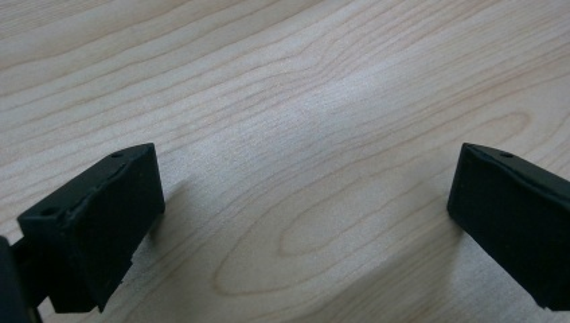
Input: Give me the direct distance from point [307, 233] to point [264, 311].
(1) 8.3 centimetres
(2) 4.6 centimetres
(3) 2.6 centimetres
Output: 3
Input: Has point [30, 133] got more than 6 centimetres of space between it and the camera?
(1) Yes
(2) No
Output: 1
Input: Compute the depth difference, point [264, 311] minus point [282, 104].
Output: -2.7 centimetres
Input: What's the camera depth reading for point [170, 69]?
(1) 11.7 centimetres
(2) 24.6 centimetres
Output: 1
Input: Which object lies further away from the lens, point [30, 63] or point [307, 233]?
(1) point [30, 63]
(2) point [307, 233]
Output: 1
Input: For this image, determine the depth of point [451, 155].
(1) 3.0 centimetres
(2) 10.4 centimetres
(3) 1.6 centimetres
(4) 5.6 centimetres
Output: 2
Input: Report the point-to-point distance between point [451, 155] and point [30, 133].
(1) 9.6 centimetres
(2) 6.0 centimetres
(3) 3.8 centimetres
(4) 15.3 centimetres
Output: 4
